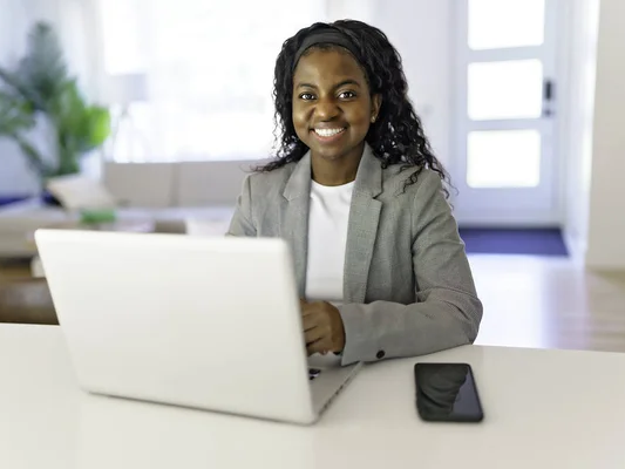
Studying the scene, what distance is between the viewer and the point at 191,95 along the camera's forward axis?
632 centimetres

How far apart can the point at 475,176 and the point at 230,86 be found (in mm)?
2367

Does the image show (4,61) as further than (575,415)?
Yes

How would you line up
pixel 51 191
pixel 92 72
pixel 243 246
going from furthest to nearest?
1. pixel 92 72
2. pixel 51 191
3. pixel 243 246

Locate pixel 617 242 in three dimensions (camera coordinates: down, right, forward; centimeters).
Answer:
(5, 202, 461)

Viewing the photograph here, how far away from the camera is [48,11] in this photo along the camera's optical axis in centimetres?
654

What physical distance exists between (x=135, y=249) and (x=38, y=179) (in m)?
6.23

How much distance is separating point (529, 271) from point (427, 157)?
330cm

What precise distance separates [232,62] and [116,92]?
121 centimetres

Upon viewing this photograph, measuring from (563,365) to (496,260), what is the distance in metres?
3.99

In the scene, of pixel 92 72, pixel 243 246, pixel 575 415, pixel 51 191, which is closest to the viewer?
pixel 243 246

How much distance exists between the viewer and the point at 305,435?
833mm

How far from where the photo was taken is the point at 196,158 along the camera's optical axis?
20.8 ft

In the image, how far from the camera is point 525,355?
111 cm

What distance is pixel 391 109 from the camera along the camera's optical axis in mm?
1503

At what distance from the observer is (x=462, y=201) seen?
641 cm

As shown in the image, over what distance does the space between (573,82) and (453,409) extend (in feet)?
17.6

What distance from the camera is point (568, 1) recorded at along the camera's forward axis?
5.82m

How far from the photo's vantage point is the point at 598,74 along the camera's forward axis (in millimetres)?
4434

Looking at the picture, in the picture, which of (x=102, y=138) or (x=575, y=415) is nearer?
(x=575, y=415)

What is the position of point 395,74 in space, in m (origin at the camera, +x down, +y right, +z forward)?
(-0.34, 0.17, 1.46)

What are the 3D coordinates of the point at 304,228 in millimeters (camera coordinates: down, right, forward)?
(-13, -17, 1440)

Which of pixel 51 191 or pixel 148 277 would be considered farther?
pixel 51 191
